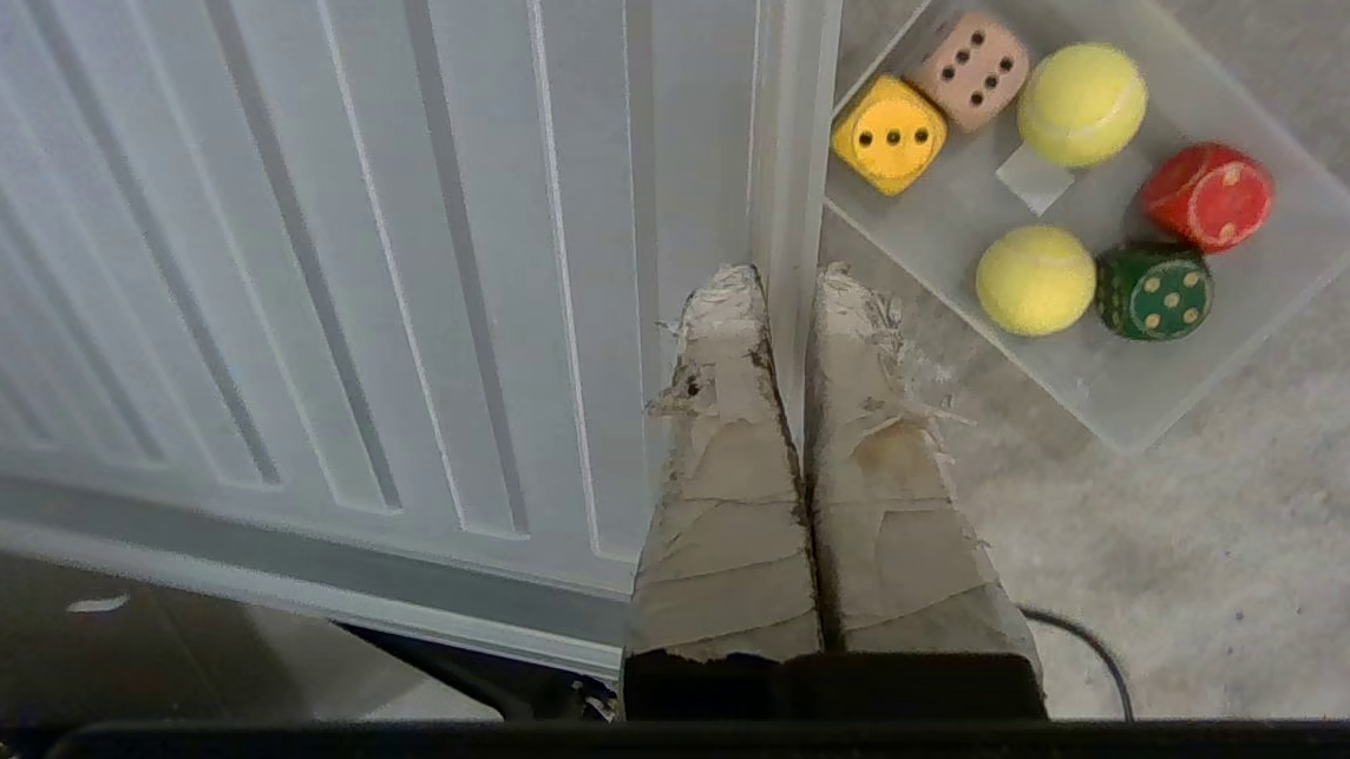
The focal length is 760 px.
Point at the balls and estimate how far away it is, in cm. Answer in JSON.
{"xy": [1081, 104], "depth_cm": 38.8}
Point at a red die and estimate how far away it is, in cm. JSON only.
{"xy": [1206, 195], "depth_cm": 40.7}
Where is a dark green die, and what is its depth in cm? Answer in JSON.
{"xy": [1153, 290], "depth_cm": 42.2}
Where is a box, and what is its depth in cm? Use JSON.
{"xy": [1317, 252], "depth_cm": 39.7}
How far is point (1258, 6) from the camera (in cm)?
42.8
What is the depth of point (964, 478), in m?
0.513
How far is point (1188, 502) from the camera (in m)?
0.516
